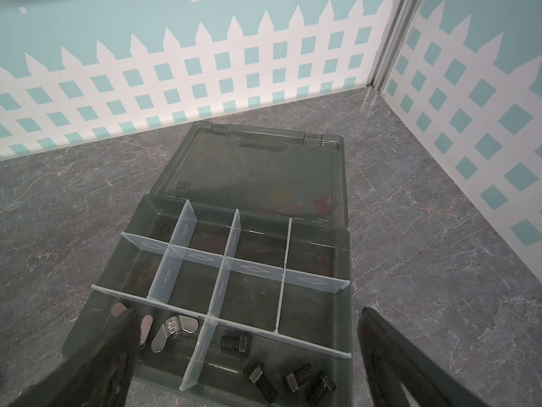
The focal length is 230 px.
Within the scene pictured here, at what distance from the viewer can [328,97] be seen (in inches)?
20.89

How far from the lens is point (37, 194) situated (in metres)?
0.384

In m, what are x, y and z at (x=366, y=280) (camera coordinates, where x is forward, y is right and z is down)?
(0.323, 0.126, 0.096)

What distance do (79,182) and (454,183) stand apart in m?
0.668

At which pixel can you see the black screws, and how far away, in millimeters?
[299, 376], 251 millimeters

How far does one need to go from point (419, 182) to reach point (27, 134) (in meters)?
0.791

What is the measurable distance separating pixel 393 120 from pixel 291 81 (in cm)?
23.3

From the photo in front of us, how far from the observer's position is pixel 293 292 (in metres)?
0.310

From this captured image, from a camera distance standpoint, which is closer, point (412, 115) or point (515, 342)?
point (515, 342)

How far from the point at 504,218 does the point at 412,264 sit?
193 mm

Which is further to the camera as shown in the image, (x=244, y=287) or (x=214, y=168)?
(x=214, y=168)

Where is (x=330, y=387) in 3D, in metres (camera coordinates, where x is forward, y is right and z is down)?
(0.249, 0.060, 0.178)

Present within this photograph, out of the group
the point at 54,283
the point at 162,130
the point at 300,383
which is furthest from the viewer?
the point at 162,130

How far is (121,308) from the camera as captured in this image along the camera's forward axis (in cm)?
28.6

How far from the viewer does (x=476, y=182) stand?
0.428 m

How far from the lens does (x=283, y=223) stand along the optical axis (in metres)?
0.326

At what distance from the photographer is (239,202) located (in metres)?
0.376

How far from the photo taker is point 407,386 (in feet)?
0.243
